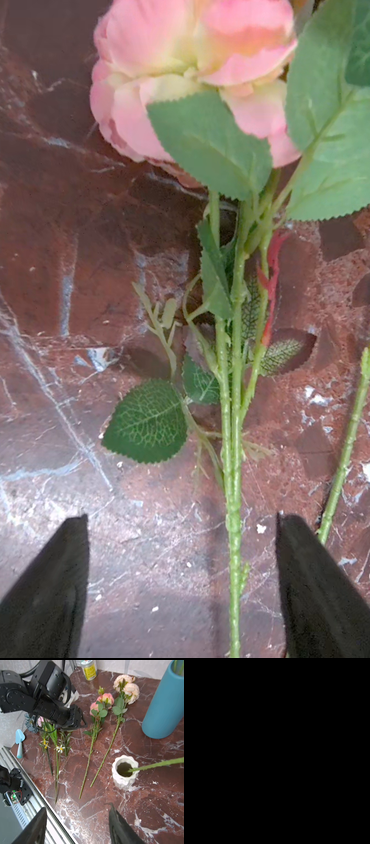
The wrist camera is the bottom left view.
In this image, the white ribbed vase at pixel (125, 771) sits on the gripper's right.
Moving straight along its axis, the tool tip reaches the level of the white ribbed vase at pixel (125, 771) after 14.4 cm.
